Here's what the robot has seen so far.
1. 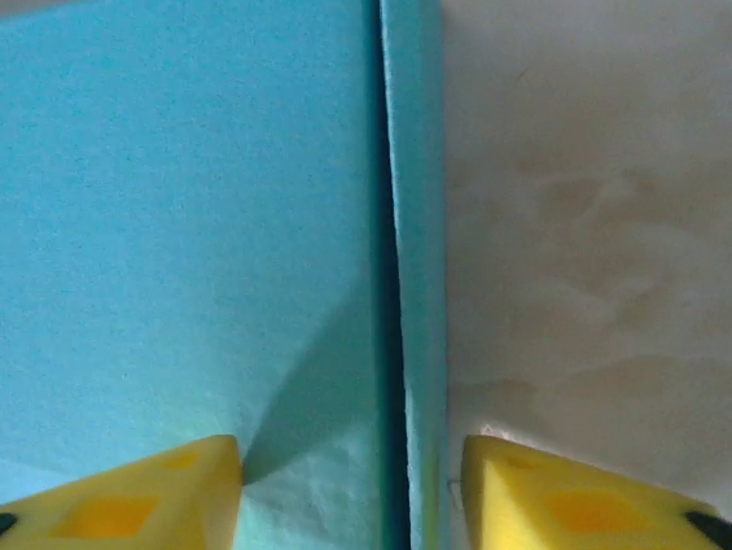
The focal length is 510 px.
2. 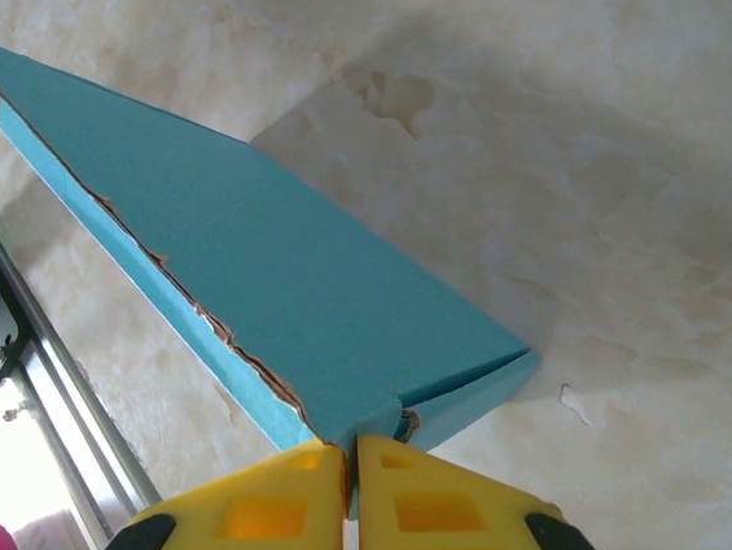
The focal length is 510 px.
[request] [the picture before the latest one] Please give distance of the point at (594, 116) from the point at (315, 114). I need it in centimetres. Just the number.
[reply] 4.8
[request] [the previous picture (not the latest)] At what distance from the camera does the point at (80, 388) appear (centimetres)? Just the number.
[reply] 11.5
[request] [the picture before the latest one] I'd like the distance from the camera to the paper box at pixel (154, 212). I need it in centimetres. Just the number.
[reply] 10.3
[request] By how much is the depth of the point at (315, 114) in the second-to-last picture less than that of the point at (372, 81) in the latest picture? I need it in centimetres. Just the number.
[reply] 17.4
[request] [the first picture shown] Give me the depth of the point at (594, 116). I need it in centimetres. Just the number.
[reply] 8.8
